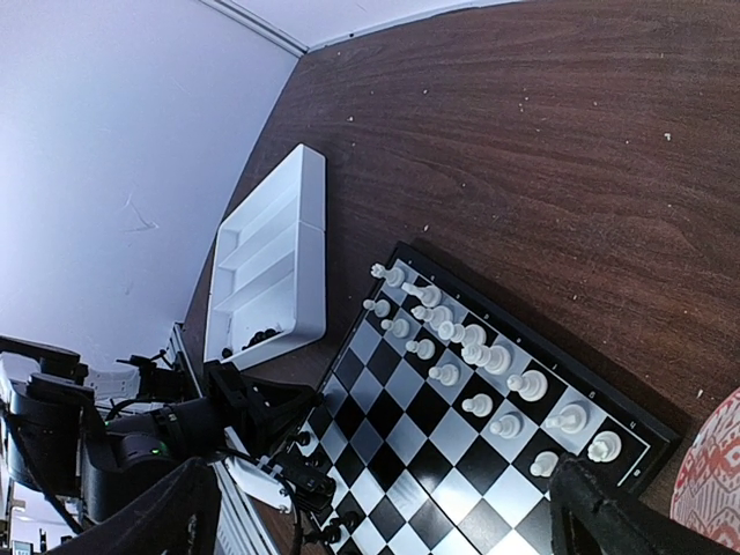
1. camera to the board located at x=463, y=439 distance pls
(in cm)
~25 centimetres
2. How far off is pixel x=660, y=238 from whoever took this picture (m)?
~0.21 metres
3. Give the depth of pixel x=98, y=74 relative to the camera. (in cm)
~59 centimetres
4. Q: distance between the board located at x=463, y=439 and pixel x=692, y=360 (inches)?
~6 inches
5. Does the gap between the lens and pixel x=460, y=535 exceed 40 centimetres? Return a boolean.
false
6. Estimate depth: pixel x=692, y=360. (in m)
~0.17 metres
